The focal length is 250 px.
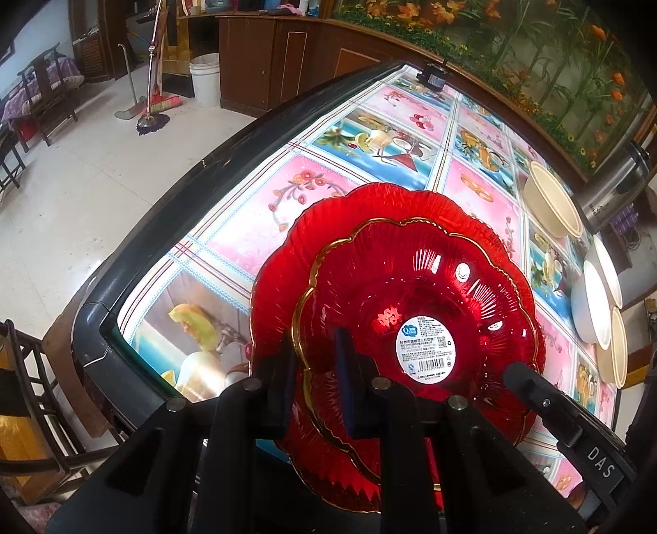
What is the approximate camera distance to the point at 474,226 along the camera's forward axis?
6.25 inches

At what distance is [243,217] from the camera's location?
0.183m

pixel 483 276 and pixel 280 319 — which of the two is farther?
pixel 483 276

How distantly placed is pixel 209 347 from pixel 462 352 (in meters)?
0.161

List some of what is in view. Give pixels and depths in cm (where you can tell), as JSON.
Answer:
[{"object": "white label", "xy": [426, 350], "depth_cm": 13.8}, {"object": "steel flask", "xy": [612, 192]}, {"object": "larger red plate", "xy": [287, 255], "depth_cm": 12.4}]

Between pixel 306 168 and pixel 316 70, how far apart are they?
4.604 ft

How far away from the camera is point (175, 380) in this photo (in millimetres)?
124

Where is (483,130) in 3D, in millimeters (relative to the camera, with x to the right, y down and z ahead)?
(339, -281, 373)

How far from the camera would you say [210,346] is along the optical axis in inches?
5.42

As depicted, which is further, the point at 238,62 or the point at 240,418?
the point at 238,62

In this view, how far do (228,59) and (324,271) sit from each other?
1.692 m

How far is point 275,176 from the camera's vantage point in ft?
0.681

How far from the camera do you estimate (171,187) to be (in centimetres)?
19.4

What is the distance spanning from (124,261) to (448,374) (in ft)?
0.776

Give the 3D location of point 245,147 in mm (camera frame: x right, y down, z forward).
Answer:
(-68, -118, 219)

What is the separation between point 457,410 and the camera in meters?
0.061

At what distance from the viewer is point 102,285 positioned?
5.34 inches

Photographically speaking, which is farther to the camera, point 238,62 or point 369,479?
point 238,62
